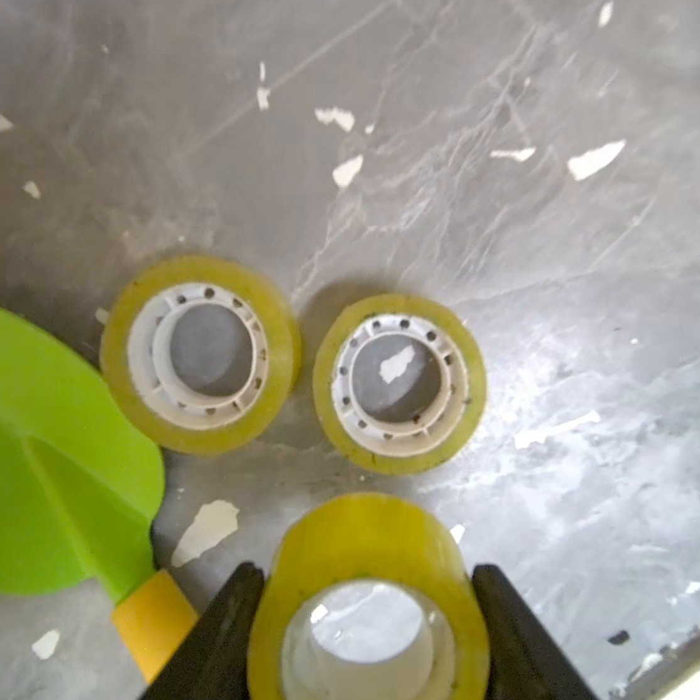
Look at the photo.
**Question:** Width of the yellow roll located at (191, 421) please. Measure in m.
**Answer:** 0.049 m

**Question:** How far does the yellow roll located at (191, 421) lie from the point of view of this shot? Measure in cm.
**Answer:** 11.2 cm

